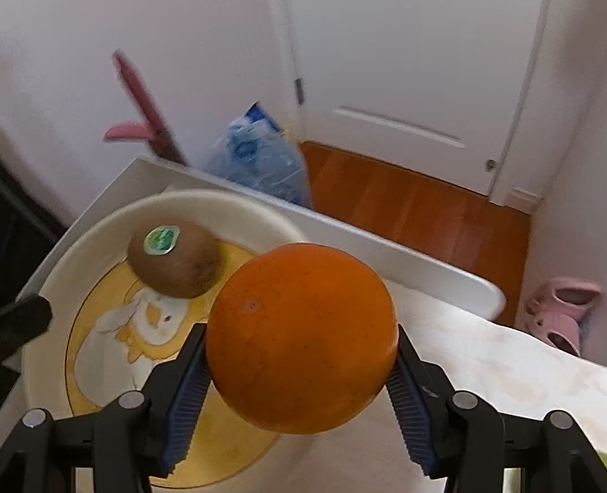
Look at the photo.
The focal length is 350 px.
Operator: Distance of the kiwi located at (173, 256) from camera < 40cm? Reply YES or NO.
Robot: YES
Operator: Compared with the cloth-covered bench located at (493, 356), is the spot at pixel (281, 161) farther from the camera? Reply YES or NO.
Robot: YES
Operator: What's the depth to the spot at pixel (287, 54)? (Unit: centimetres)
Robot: about 105.2cm
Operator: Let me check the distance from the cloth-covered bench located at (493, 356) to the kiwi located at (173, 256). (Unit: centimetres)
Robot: about 18.6cm
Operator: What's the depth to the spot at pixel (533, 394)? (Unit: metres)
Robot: about 0.151m
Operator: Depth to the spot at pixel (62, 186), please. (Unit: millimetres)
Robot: about 580mm
